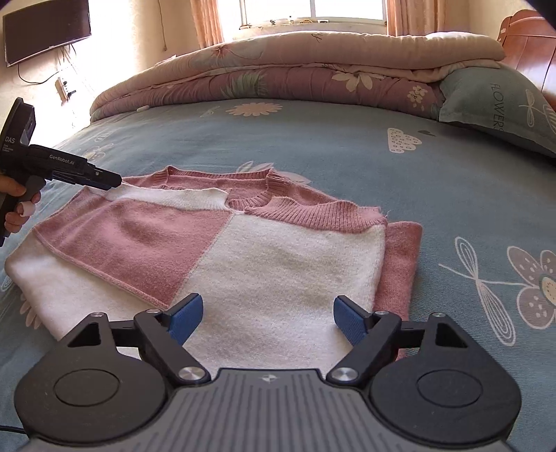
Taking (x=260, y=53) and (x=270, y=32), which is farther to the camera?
(x=270, y=32)

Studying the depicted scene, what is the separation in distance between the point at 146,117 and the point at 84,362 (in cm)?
96.8

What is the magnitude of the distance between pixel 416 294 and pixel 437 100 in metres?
0.680

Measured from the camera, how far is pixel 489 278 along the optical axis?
0.176 metres

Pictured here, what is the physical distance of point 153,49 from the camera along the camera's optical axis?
5.744 ft

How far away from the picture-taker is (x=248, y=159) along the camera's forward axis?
0.397m

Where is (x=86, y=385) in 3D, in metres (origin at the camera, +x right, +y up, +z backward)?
(-0.044, -0.036, -0.043)

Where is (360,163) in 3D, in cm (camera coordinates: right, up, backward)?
(13.3, 10.9, -35.1)

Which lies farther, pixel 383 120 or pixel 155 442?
pixel 383 120

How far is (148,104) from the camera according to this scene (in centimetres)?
98.6

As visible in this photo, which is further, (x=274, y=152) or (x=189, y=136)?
(x=189, y=136)

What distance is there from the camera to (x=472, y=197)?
0.273m

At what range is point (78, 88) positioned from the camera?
1260 mm

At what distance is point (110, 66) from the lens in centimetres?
143.1

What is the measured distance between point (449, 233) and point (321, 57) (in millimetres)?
709

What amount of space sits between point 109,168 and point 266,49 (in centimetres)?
63.6

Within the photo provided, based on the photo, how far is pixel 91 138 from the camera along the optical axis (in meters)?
0.747

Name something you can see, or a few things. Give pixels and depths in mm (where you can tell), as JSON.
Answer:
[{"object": "folded flowered quilt", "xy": [295, 66], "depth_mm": 715}, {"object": "blue flowered bedsheet", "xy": [347, 153], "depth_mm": 380}, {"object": "wall-mounted screen", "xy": [45, 31]}, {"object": "blue-green pillow", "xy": [500, 104]}]
